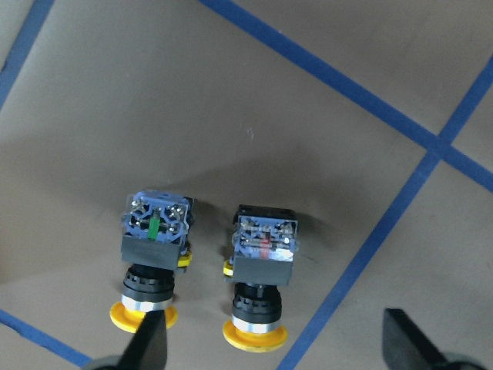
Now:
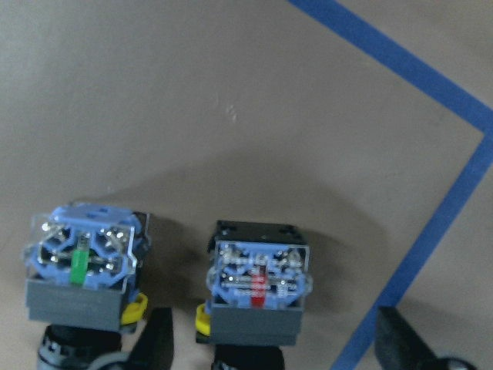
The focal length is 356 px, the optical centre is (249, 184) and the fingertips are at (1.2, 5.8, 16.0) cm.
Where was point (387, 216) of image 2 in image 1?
[357, 206]
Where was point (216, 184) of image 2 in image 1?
[239, 180]
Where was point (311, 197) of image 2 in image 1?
[303, 191]
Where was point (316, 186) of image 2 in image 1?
[307, 184]
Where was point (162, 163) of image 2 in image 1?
[203, 165]
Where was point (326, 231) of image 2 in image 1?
[313, 214]
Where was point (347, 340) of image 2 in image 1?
[327, 293]
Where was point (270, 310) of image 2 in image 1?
[272, 260]
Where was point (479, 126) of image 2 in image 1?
[423, 144]
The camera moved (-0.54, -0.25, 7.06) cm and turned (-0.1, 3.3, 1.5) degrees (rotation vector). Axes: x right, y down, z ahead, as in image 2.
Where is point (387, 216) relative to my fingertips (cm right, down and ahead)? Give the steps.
Match in image 1: (357, 206)
Lens distortion: small
Corrected for the turn = (357, 206) rotated by (0.1, -3.3, -1.5) degrees = (335, 203)
Shift in x = 335 − 387 = -52 px
Pixels from centre = 335 − 249 = 86 px
Depth = (focal length × move right − pixels from centre × move ahead) ÷ shift = (356 × (-0.54) − 86 × 7.06) ÷ (-52) = (-192.24 − 607.16) ÷ (-52) = -799.4 ÷ (-52) = 15.4 cm
Right of the camera = (x − centre x) × depth ÷ focal length = (387 − 249) × 15.4 ÷ 356 = 6.0 cm
Down from the camera = (y − centre y) × depth ÷ focal length = (216 − 184) × 15.4 ÷ 356 = 1.4 cm
From the fingertips = (right, down, depth) − fingertips = (6.0, 1.4, 15.4) − (1.2, 5.8, 16.0) = (4.8, -4.4, -0.6) cm
Between the fingers? no
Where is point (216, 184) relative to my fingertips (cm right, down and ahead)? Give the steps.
Match in image 1: (239, 180)
Lens distortion: small
Corrected for the turn = (239, 180) rotated by (0.1, -3.3, -1.5) degrees = (218, 180)
Shift in y = 180 − 184 = -4 px, too small to triangulate
Estimated depth ≈ 14.6 cm
Right of the camera = (x − centre x) × depth ÷ focal length = (216 − 249) × 14.6 ÷ 356 = -1.4 cm
Down from the camera = (y − centre y) × depth ÷ focal length = (184 − 184) × 14.6 ÷ 356 = 0.0 cm
From the fingertips = (right, down, depth) − fingertips = (-1.4, 0.0, 14.6) − (1.2, 5.8, 16.0) = (-2.6, -5.8, -1.4) cm
Between the fingers? no
